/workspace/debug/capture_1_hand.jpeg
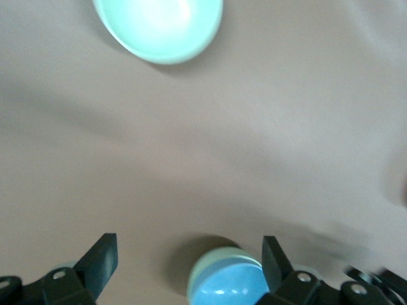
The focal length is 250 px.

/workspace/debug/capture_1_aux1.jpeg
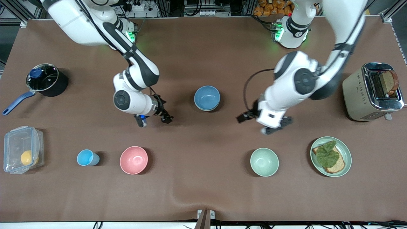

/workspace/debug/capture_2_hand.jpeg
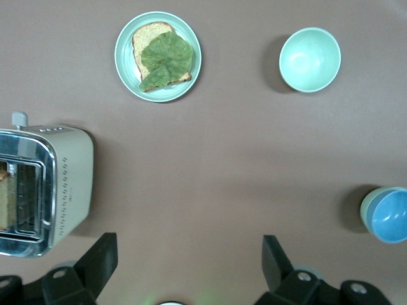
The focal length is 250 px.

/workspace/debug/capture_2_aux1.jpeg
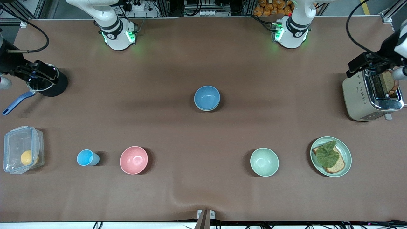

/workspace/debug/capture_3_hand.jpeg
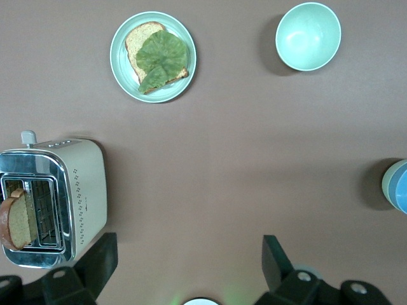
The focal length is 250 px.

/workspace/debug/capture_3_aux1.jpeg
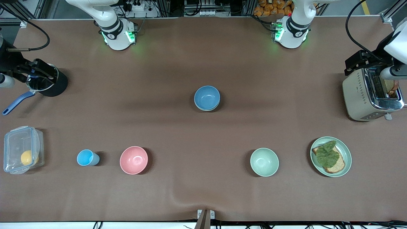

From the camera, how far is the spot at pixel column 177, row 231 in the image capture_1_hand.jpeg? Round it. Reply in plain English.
Seen from the camera, the spot at pixel column 177, row 231 in the image capture_1_hand.jpeg lies at a depth of 41 centimetres.
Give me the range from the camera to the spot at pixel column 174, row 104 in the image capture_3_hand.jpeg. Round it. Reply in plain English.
The camera sees the spot at pixel column 174, row 104 in the image capture_3_hand.jpeg at a depth of 60 centimetres.
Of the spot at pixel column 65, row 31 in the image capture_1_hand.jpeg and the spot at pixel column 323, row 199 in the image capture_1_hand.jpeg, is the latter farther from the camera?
yep
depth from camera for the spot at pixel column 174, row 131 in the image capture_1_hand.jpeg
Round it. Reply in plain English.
Relative to the camera, the spot at pixel column 174, row 131 in the image capture_1_hand.jpeg sits at a depth of 36 centimetres.
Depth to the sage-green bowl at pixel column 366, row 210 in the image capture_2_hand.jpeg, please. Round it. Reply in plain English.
Seen from the camera, the sage-green bowl at pixel column 366, row 210 in the image capture_2_hand.jpeg lies at a depth of 61 centimetres.
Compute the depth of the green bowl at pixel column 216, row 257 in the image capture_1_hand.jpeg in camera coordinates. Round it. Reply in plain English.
The range from the camera to the green bowl at pixel column 216, row 257 in the image capture_1_hand.jpeg is 40 centimetres.
